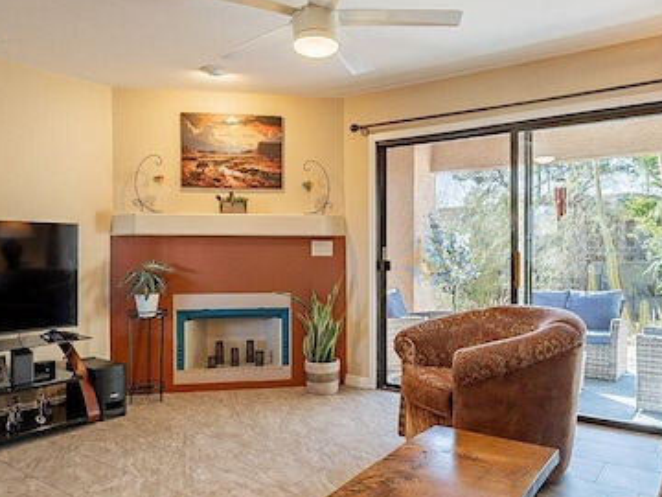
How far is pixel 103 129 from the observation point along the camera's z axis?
466 centimetres

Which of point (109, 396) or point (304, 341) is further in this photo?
point (304, 341)

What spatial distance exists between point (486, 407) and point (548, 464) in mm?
705

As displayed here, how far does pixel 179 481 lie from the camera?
2862 mm

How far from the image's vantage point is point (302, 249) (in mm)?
4826

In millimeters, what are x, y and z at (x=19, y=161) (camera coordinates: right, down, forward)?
(-2282, -640, 4126)

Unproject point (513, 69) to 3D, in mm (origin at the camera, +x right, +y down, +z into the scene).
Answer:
(1351, -1316, 3925)

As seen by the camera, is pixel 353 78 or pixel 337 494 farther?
pixel 353 78

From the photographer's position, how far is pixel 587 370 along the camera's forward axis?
159 inches

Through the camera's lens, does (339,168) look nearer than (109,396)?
No

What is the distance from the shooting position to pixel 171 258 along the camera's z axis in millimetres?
4680

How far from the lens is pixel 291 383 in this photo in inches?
188

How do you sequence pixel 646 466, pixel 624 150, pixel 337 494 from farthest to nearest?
pixel 624 150 > pixel 646 466 > pixel 337 494

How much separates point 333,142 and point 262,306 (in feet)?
5.21

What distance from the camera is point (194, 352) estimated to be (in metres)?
4.77

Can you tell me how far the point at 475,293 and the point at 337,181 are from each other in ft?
5.18

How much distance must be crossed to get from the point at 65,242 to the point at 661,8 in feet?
13.4

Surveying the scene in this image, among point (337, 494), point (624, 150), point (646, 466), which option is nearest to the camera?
point (337, 494)

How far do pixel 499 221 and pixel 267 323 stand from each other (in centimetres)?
219

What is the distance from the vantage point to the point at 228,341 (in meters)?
4.89

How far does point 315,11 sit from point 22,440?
3.13m

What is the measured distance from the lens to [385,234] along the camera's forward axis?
15.6ft

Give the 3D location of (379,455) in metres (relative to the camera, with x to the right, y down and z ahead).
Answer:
(0.29, 1.22, 3.16)
